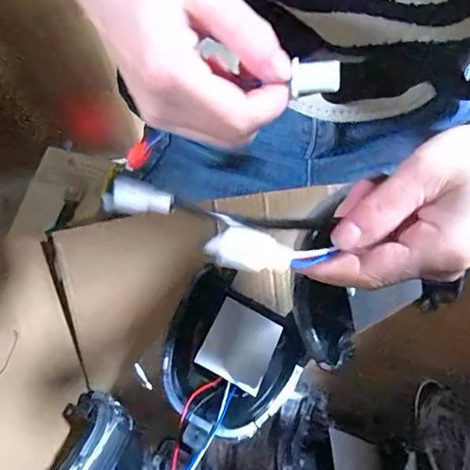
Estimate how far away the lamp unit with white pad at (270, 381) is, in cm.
42.6
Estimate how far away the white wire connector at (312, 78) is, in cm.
20.2
